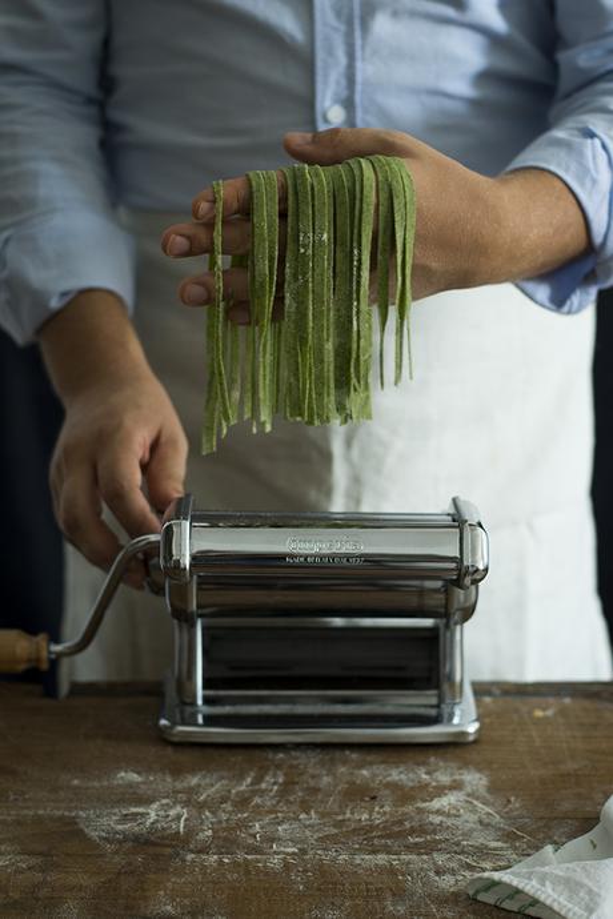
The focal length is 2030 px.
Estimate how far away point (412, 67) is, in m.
1.45
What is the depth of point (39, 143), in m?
1.50
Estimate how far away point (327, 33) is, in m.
1.44
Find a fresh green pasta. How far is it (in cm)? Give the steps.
Position in the image: (312, 297)
Endpoints: (211, 452), (373, 156)
Span in pixels = √((373 - 211)² + (452 - 156)²) = 337 px
True span ≈ 20.5 cm
Distance = focal length × true span / span in pixels = 2030 × 20.5 / 337 = 123.5 cm
